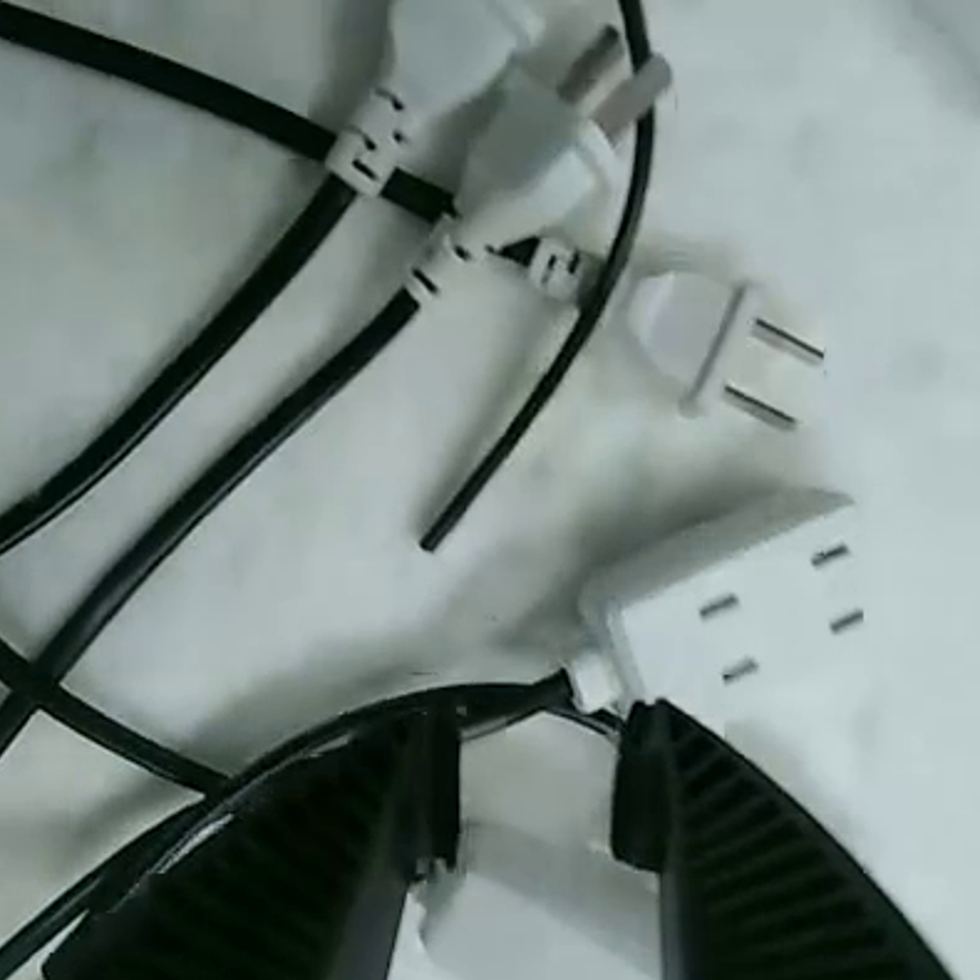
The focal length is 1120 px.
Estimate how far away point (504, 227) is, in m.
0.18
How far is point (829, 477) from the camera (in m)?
0.21
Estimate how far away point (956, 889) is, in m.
0.23
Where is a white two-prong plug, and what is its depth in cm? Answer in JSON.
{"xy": [700, 328], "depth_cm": 19.5}
